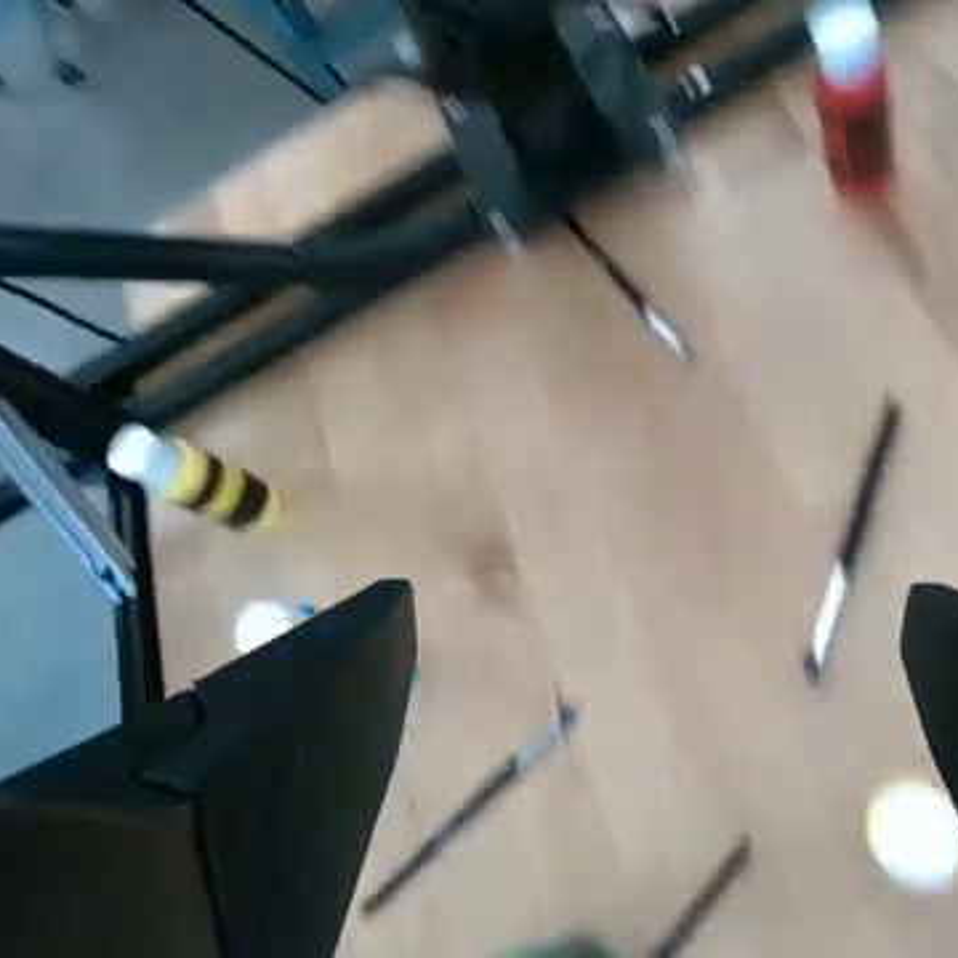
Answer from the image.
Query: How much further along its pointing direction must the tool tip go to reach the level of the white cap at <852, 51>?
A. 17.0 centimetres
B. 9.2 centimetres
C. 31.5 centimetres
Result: C. 31.5 centimetres
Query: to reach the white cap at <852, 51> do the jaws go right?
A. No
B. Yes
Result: B. Yes
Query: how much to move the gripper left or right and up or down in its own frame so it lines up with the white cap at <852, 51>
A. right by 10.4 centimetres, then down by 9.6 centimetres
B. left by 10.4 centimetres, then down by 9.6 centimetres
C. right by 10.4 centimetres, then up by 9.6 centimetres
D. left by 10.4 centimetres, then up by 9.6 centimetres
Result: C. right by 10.4 centimetres, then up by 9.6 centimetres
